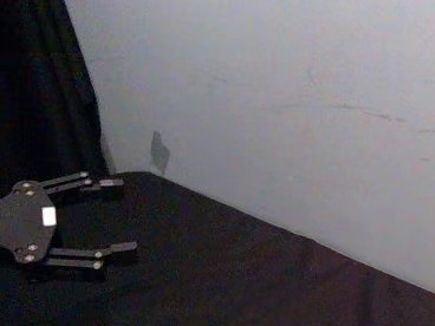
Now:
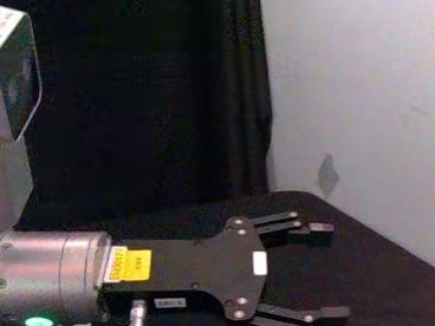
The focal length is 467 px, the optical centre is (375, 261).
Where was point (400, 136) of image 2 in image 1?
[211, 105]
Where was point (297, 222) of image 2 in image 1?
[87, 181]
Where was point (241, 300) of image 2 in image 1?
[32, 247]
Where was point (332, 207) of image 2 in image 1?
[165, 180]
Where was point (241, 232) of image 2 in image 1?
[29, 193]
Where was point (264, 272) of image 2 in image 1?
[53, 223]
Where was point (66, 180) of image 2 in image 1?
out of view
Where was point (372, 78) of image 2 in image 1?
[178, 53]
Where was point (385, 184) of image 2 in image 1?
[209, 152]
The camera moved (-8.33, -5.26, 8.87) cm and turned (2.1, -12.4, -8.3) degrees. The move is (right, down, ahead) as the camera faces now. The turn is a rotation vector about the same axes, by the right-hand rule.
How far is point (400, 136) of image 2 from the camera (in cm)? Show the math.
Same point in image 1: (211, 105)
Lens distortion: small
Without the rotation = (211, 105) rotated by (-2.1, 12.4, 8.3) degrees = (340, 117)
Parallax in x = 340 − 400 = -60 px
Pixels from centre = 340 − 375 = -35 px
Depth = (focal length × move right − pixels from centre × move ahead) ÷ parallax = (467 × (-8.33) − (-35) × 8.87) ÷ (-60) = (-3890.11 − (-310.45)) ÷ (-60) = -3579.66 ÷ (-60) = 59.7 cm
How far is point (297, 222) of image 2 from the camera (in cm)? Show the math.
Same point in image 1: (87, 181)
Lens distortion: small
Without the rotation = (87, 181) rotated by (-2.1, 12.4, 8.3) degrees = (224, 176)
Parallax in x = 224 − 297 = -73 px
Pixels from centre = 224 − 375 = -151 px
Depth = (focal length × move right − pixels from centre × move ahead) ÷ parallax = (467 × (-8.33) − (-151) × 8.87) ÷ (-73) = (-3890.11 − (-1339.37)) ÷ (-73) = -2550.74 ÷ (-73) = 34.9 cm
